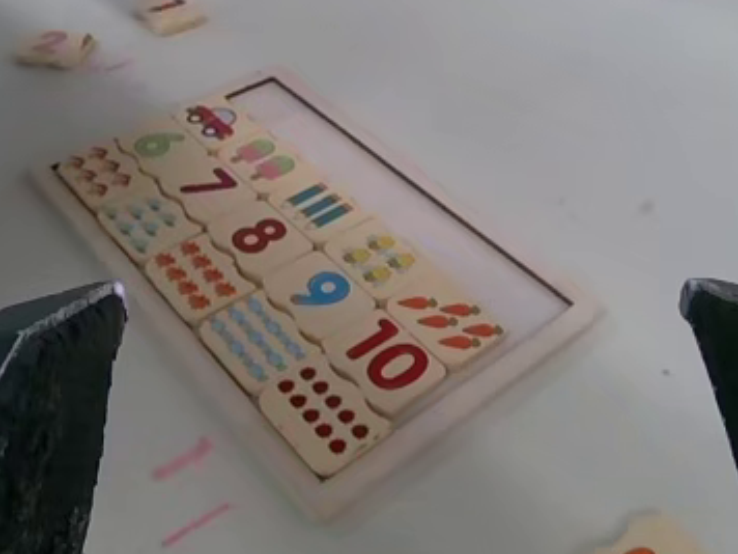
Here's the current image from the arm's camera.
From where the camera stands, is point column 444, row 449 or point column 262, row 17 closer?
point column 444, row 449
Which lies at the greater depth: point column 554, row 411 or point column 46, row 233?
point column 46, row 233
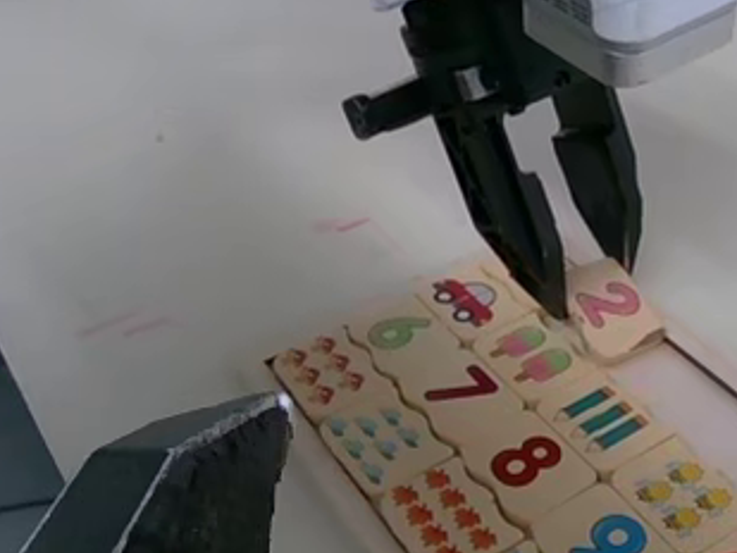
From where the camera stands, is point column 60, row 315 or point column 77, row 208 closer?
point column 60, row 315
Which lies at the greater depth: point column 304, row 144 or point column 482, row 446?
point column 304, row 144
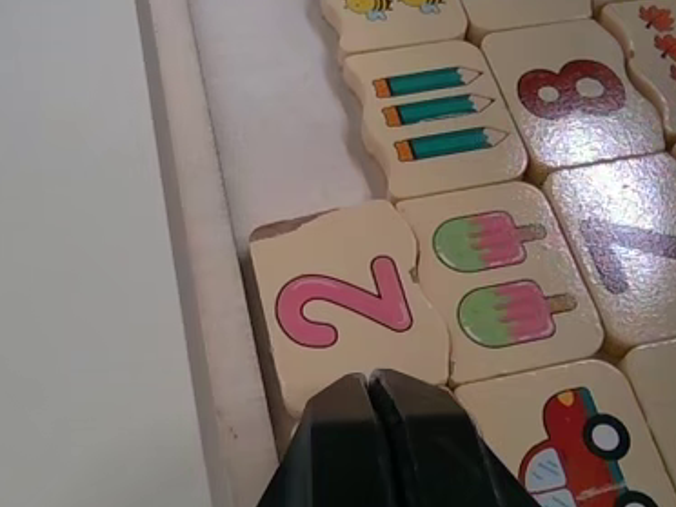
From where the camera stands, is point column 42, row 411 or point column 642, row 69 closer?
point column 42, row 411
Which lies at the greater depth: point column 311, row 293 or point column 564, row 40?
point column 564, row 40
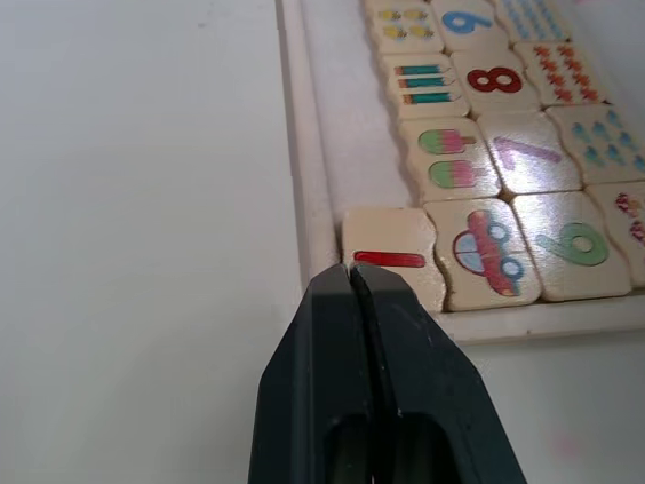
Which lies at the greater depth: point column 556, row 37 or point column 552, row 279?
point column 556, row 37
